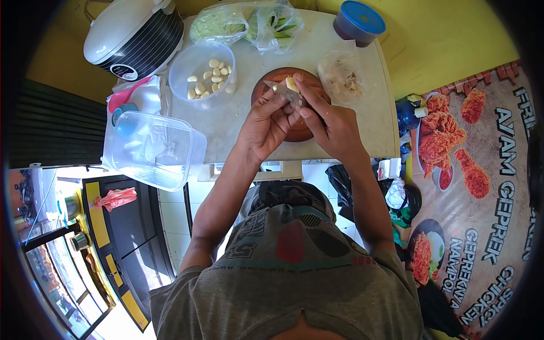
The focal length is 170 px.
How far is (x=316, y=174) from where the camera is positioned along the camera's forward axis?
128.8 cm

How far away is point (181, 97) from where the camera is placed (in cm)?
35.6

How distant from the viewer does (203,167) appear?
41.2 centimetres

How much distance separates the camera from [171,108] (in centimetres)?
38.1

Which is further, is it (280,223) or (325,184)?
(325,184)

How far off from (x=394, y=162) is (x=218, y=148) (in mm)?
1437

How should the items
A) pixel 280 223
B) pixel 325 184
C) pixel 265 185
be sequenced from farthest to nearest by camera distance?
pixel 325 184 → pixel 265 185 → pixel 280 223

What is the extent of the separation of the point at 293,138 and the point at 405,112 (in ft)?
4.38

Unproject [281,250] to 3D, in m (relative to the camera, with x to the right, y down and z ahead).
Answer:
(0.009, 0.114, 0.220)

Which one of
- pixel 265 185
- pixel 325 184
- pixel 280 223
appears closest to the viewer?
pixel 280 223

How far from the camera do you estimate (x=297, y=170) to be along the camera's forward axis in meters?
0.44

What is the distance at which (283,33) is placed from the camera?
369 millimetres

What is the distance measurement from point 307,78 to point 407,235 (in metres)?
1.65

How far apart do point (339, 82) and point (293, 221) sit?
1.171 feet

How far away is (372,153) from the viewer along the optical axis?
0.43 meters

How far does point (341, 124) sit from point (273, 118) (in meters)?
0.11

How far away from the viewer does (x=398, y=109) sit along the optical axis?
1143 millimetres

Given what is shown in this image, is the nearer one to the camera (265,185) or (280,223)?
(280,223)

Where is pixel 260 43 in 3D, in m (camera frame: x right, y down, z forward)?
(-0.035, -0.280, 0.319)

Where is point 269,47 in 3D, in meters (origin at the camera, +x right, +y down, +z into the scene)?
(-0.014, -0.269, 0.322)

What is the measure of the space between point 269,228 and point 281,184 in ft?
0.72

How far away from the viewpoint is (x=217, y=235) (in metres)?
0.32
